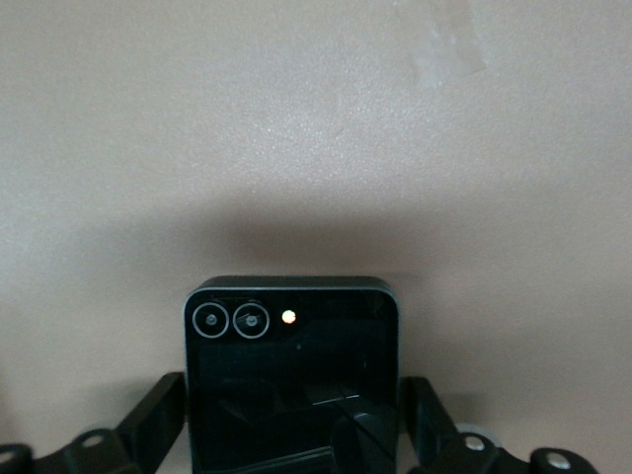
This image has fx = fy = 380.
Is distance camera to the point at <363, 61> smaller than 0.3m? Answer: yes
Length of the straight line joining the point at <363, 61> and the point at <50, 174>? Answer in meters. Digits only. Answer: 0.11
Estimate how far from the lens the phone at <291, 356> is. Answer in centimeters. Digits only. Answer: 13
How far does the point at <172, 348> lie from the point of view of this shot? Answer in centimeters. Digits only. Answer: 14
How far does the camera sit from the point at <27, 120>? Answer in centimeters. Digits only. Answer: 13
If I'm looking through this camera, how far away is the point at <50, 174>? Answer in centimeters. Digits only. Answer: 13
